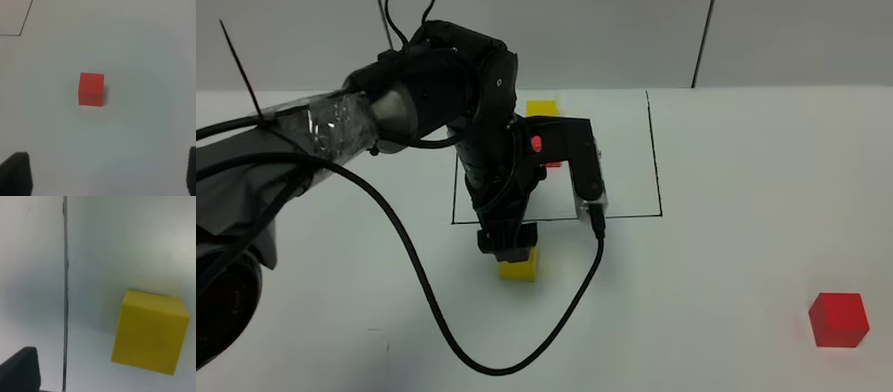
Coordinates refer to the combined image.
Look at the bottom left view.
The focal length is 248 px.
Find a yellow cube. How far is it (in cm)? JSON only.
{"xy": [151, 333], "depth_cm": 15.0}
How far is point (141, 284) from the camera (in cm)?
18.1
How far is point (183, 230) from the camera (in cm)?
16.7
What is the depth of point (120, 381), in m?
0.203
